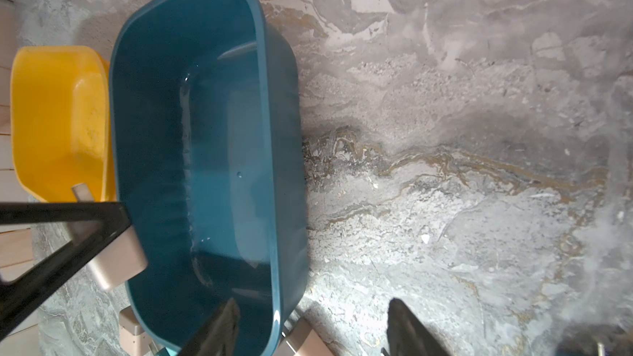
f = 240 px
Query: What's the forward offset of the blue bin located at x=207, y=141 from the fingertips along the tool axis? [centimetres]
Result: 17.2
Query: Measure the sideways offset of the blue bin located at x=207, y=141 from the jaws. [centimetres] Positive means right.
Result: -11.2
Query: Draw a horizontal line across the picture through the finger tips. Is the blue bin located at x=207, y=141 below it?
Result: no
